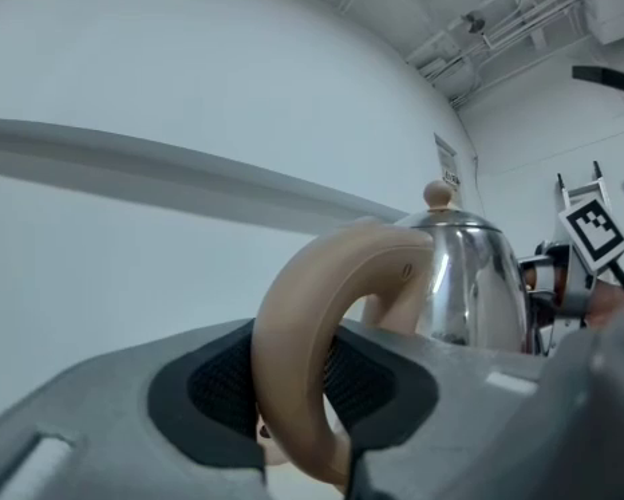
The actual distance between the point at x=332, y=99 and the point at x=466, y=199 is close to 59.2 in.
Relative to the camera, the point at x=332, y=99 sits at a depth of 29.7 in.
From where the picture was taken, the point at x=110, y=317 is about 17.5 in away.
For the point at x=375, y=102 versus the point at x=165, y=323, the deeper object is the point at x=375, y=102.
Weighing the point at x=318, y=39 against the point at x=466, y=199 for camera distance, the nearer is the point at x=318, y=39.
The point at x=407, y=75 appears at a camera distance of 50.1 in.
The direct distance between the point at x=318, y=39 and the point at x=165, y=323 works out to 58.4 in.
